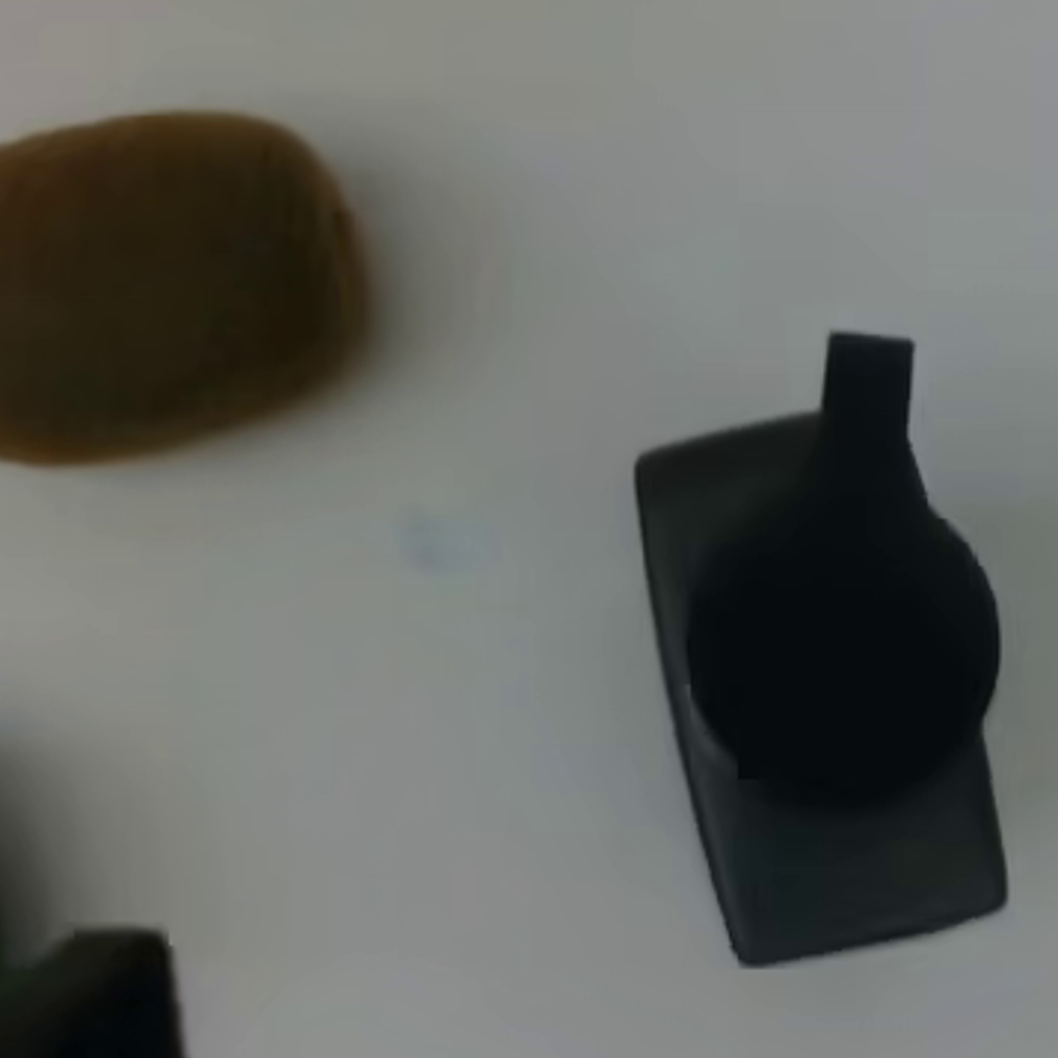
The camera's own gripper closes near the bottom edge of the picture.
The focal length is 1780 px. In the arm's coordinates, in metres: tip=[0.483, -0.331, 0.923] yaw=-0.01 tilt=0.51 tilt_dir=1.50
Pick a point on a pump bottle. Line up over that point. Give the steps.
Pump bottle: pixel (813, 691)
Spot straight below the gripper: (750, 908)
Error right in the picture ~ 0.005 m
Error up in the picture ~ 0.023 m
Picture right, in the arm's axes = (cos(yaw), sin(yaw)) = (cos(-0.01), sin(-0.01)) = (1.000, -0.010)
Picture up, in the arm's axes = (-sin(yaw), cos(yaw)) = (0.010, 1.000)
Move = error right * picture right + error up * picture up = 0.005 * (1.000, -0.010) + 0.023 * (0.010, 1.000) = (0.005, 0.023) m
New position = tip + move = (0.483, -0.331) + (0.005, 0.023) = (0.488, -0.308) m
Distance to move = sqrt(0.005**2 + 0.023**2) = 0.024 m
Lined up to begin with (within 0.02 m)? 0.024 >= 0.02, so no
